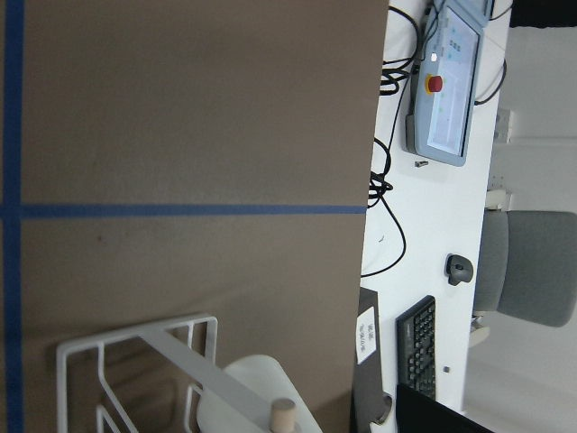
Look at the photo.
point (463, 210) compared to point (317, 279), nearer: point (317, 279)
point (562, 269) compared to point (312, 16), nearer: point (312, 16)
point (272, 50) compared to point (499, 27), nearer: point (272, 50)
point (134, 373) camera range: 0.344 metres
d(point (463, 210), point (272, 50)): 0.777 metres
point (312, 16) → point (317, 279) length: 0.291 metres
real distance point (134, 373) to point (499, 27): 1.110 metres
